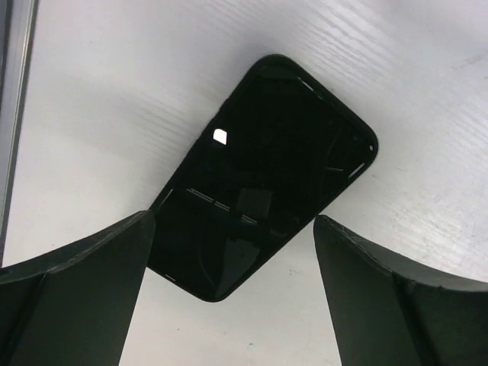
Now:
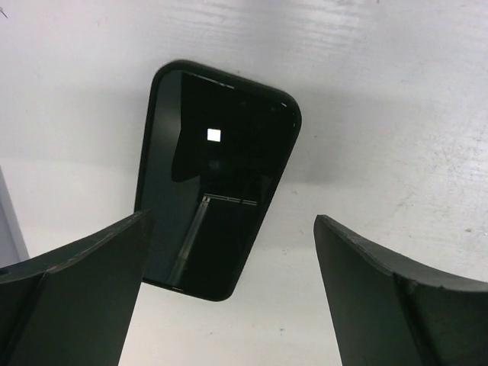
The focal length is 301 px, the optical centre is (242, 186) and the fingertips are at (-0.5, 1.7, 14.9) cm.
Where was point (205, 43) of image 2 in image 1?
[314, 50]
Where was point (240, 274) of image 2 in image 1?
[242, 282]
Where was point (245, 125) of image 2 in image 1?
[319, 142]
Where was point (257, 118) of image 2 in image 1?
[334, 140]
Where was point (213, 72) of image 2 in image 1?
[314, 81]
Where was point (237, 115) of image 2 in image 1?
[316, 130]
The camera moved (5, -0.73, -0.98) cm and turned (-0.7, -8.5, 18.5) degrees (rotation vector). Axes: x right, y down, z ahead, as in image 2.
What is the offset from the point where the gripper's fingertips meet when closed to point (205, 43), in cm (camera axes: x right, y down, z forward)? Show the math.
Same point in image 1: (314, 50)
Lens distortion: small
Without the rotation = (314, 50) rotated by (0.7, 8.5, -18.5) degrees = (312, 17)
Shift in x = 312 - 205 = 107 px
Pixels from centre = 312 - 242 = 70 px
Depth = (focal length · move right - pixels from centre · move ahead) / shift = (301 · 5 - 70 · (-0.98)) / 107 = (1505 - (-68.6)) / 107 = 1573.6 / 107 = 14.7 cm
Right of the camera = (x - centre x) · depth / focal length = (205 - 242) · 14.7 / 301 = -1.8 cm
Down from the camera = (y - centre y) · depth / focal length = (43 - 186) · 14.7 / 301 = -7.0 cm
Offset = (right, down, depth) - fingertips = (-1.8, -7.0, 14.7) - (-0.5, 1.7, 14.9) = (-1.3, -8.7, -0.2) cm
Would closing now pinch that exact spot? no
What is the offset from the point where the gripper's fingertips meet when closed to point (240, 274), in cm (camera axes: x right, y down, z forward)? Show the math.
Same point in image 1: (242, 282)
Lens distortion: small
Without the rotation = (242, 282) rotated by (0.7, 8.5, -18.5) degrees = (317, 268)
Shift in x = 317 - 240 = 77 px
Pixels from centre = 317 - 242 = 75 px
Depth = (focal length · move right - pixels from centre · move ahead) / shift = (301 · 5 - 75 · (-0.98)) / 77 = (1505 - (-73.5)) / 77 = 1578.5 / 77 = 20.5 cm
Right of the camera = (x - centre x) · depth / focal length = (240 - 242) · 20.5 / 301 = -0.1 cm
Down from the camera = (y - centre y) · depth / focal length = (274 - 186) · 20.5 / 301 = 6.0 cm
Offset = (right, down, depth) - fingertips = (-0.1, 6.0, 20.5) - (-0.5, 1.7, 14.9) = (0.4, 4.3, 5.6) cm
Would closing now pinch that exact spot? no
